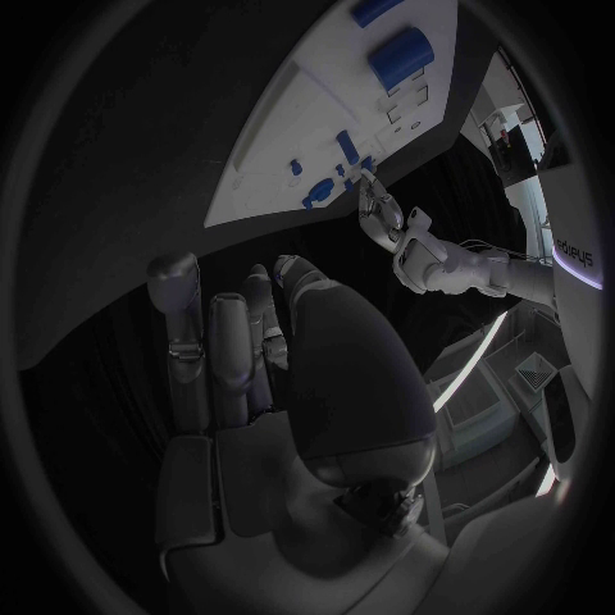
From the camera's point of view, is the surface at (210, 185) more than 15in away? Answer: no
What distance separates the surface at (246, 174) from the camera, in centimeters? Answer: around 18.6cm
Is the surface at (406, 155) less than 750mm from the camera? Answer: yes
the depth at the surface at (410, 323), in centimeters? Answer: around 99.3cm
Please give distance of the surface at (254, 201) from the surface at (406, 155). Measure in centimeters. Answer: around 46.6cm
